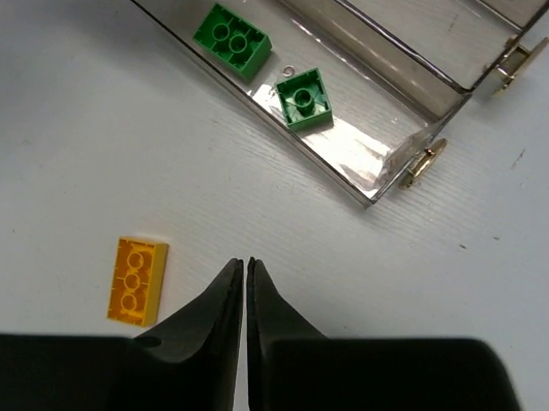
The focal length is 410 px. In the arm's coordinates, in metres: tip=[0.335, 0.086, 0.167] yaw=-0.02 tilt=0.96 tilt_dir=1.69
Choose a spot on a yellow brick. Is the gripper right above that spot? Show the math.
Yellow brick: pixel (140, 258)
Going straight down, the gripper lands at: (296, 259)
Offset right in the picture ≈ -0.120 m
Offset up in the picture ≈ 0.000 m
Picture right, in the arm's axes = (cos(yaw), sin(yaw)) = (cos(-0.02), sin(-0.02)) = (1.000, -0.020)
Picture up, in the arm's axes = (-sin(yaw), cos(yaw)) = (0.020, 1.000)
Move = offset right × picture right + offset up × picture up = -0.120 × (1.000, -0.020) + 0.000 × (0.020, 1.000) = (-0.120, 0.002) m
Goal = tip + move = (0.335, 0.086) + (-0.120, 0.002) = (0.215, 0.088) m
Length of the move = √((-0.120)² + 0.002²) = 0.120 m
Lined up (within 0.02 m)? 0.120 ≥ 0.02, so no
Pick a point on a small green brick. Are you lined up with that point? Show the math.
Small green brick: pixel (243, 48)
Going straight down, the gripper lands at: (296, 259)
Offset right in the picture ≈ -0.034 m
Offset up in the picture ≈ 0.149 m
Picture right, in the arm's axes = (cos(yaw), sin(yaw)) = (cos(-0.02), sin(-0.02)) = (1.000, -0.020)
Picture up, in the arm's axes = (-sin(yaw), cos(yaw)) = (0.020, 1.000)
Move = offset right × picture right + offset up × picture up = -0.034 × (1.000, -0.020) + 0.149 × (0.020, 1.000) = (-0.031, 0.150) m
Goal = tip + move = (0.335, 0.086) + (-0.031, 0.150) = (0.304, 0.236) m
Length of the move = √((-0.031)² + 0.150²) = 0.153 m
Lined up (within 0.02 m)? 0.153 ≥ 0.02, so no
